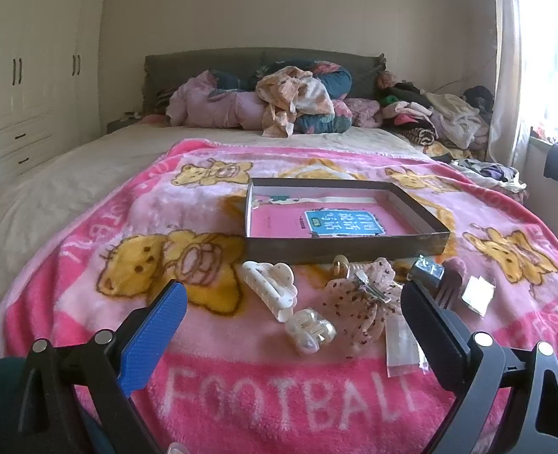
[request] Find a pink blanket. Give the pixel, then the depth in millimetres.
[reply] (x=249, y=400), 182 mm
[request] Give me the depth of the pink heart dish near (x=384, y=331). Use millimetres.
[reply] Not in the image
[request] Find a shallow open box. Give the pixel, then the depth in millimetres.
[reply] (x=347, y=249), 324 mm
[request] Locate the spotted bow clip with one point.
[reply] (x=362, y=302)
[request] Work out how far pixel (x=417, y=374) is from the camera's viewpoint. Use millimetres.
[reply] ~191 mm
